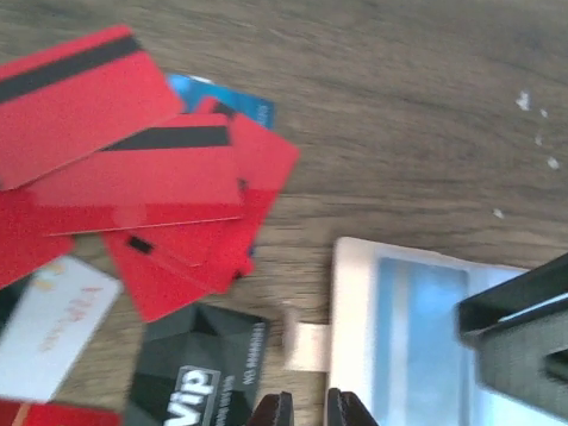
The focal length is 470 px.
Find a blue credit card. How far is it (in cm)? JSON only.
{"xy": [193, 88], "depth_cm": 22.9}
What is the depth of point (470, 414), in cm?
22.6
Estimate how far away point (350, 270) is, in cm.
22.4
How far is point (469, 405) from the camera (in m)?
0.227
